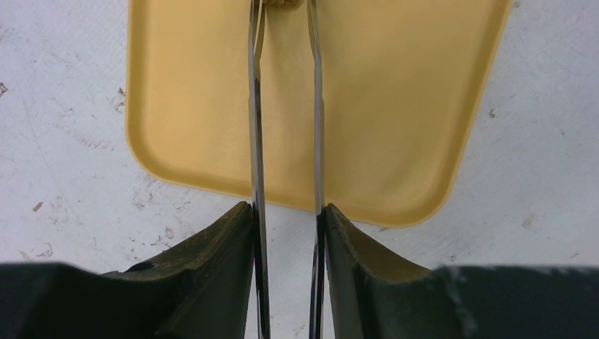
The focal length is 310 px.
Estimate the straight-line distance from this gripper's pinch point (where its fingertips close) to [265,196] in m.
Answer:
0.074

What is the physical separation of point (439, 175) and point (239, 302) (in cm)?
15.8

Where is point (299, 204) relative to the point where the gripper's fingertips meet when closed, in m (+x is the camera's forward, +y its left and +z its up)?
(0.067, -0.007, -0.005)

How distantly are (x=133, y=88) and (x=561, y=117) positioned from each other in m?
0.278

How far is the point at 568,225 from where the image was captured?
20.8cm

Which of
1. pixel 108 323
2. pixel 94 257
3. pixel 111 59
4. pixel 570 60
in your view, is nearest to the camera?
pixel 108 323

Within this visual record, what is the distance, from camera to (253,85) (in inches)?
7.83

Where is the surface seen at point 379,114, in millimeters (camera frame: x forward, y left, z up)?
(200, -54, 38)

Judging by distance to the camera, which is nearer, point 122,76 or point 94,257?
point 122,76

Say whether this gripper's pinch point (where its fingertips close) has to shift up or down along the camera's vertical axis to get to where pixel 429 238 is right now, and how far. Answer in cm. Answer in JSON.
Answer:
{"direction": "down", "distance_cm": 3.0}

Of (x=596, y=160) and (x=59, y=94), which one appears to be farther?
(x=59, y=94)

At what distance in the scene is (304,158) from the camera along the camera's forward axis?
213 millimetres

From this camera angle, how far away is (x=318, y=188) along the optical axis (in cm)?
21.3

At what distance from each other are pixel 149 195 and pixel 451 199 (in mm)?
222

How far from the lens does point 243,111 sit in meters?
0.208

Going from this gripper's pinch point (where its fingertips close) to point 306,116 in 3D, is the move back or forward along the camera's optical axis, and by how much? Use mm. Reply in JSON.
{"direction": "forward", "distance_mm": 55}

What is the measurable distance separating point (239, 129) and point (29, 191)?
0.607 feet

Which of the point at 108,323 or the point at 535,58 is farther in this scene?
the point at 535,58

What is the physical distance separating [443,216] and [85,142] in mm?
269

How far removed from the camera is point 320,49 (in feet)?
0.630

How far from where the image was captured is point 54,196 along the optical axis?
24.3 centimetres

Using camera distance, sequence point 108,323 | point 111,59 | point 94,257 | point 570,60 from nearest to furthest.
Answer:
point 108,323
point 570,60
point 111,59
point 94,257

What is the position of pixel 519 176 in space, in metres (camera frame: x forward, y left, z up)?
(0.203, -0.149, -0.002)

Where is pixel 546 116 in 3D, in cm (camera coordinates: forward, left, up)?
(19.1, -15.8, 3.6)

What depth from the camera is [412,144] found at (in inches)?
7.98

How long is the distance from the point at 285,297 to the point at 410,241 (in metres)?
0.108

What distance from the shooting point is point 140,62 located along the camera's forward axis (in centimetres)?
20.2
